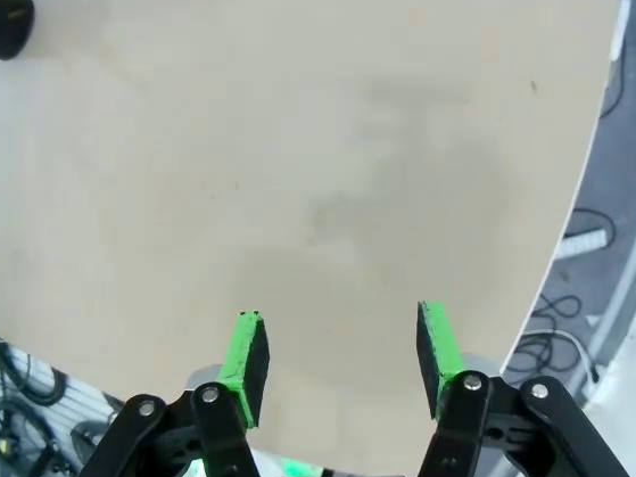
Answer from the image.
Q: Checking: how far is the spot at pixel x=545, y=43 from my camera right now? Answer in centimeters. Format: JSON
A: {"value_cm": 30.0}
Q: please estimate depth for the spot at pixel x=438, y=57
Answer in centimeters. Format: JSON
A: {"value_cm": 31.5}
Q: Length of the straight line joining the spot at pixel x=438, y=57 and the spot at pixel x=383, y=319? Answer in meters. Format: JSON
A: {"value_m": 0.240}
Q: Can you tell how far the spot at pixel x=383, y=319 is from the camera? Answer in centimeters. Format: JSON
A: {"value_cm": 37.9}
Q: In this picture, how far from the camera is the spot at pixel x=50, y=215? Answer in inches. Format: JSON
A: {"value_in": 15.1}
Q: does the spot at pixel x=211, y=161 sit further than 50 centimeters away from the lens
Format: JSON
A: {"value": false}
